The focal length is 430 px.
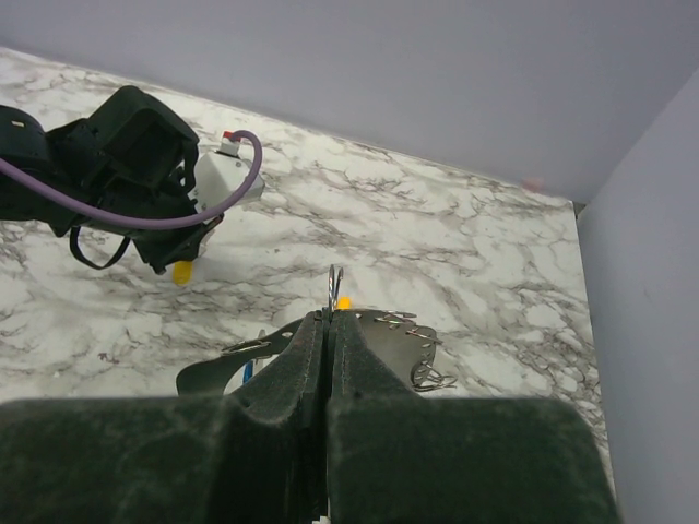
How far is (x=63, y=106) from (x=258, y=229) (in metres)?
0.422

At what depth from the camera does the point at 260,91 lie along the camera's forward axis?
75.6 cm

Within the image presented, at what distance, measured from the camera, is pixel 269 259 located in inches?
23.06

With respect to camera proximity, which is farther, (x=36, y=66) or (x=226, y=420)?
(x=36, y=66)

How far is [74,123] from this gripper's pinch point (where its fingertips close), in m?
0.316

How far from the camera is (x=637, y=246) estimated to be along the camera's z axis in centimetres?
60.2

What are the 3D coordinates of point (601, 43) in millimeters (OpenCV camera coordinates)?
(339, -303, 578)

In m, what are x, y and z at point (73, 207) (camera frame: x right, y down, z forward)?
(-0.206, -0.042, 0.313)

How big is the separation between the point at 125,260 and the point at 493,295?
1.639 ft

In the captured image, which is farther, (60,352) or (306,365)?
(60,352)

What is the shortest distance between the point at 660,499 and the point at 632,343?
186mm

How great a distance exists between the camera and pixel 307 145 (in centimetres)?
74.7

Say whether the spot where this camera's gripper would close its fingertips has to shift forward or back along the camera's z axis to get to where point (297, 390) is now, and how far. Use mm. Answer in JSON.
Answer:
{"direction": "back", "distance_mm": 70}

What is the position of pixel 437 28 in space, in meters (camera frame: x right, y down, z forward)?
(0.122, -0.341, 0.612)

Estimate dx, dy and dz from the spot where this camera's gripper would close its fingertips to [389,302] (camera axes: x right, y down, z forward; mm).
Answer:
(55, 31, 424)

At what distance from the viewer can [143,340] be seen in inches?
19.22

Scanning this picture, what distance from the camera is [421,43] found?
2.074 feet

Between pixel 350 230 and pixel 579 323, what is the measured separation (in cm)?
35.4

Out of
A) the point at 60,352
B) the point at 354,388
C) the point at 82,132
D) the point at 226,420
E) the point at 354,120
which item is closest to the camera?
the point at 226,420

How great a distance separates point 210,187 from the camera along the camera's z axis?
1.435ft

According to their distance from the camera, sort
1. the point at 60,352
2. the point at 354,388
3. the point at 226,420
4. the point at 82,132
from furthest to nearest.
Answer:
the point at 60,352 > the point at 82,132 > the point at 354,388 > the point at 226,420

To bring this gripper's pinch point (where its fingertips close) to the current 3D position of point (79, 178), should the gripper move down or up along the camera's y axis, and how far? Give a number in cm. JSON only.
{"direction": "up", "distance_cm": 8.8}

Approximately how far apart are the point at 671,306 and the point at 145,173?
593mm

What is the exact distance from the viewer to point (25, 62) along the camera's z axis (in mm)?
766

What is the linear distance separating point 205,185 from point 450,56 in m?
0.425

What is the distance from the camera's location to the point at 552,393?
52.9cm

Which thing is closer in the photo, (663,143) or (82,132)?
(82,132)
